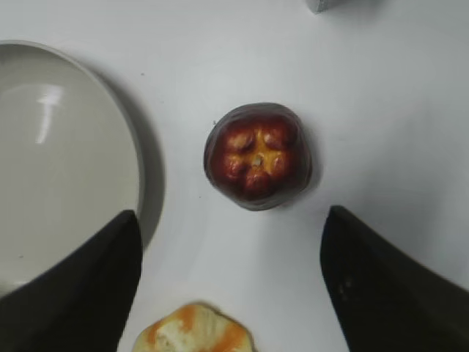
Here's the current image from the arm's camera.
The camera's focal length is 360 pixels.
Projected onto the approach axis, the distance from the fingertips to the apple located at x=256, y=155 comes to 3in.
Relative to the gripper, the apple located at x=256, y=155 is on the right.
